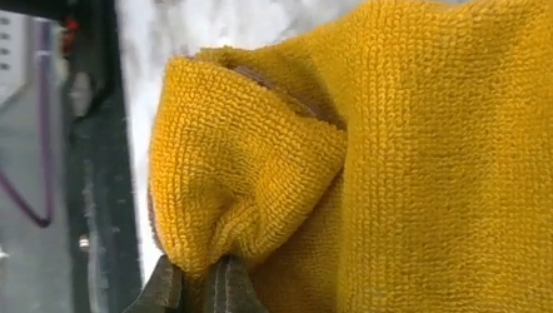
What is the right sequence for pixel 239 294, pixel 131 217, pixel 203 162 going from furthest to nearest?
pixel 131 217, pixel 203 162, pixel 239 294

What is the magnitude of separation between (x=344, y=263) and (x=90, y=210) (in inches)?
10.56

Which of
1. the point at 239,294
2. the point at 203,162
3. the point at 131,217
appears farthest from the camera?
the point at 131,217

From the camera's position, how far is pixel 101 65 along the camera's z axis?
339 millimetres

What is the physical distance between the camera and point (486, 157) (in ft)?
0.375

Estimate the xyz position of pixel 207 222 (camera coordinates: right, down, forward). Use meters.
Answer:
(-0.017, 0.016, 0.131)

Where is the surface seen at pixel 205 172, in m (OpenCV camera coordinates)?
(-0.017, 0.004, 0.131)

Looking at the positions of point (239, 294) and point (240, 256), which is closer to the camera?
point (239, 294)

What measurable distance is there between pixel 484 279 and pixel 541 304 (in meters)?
0.011

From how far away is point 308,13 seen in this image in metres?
0.192

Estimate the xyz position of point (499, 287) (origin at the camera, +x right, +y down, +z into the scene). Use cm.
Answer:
(4.5, 2.6, 11.1)

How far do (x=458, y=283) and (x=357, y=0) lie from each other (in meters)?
0.095

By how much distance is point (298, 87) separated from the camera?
14.0 centimetres

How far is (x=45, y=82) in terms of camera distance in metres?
0.466

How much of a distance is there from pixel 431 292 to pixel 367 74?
0.158 feet

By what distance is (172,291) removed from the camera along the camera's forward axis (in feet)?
0.354

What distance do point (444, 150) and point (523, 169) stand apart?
15 millimetres

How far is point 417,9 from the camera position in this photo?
0.117m

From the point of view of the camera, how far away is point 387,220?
118mm

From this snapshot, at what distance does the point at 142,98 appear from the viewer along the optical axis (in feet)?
0.993
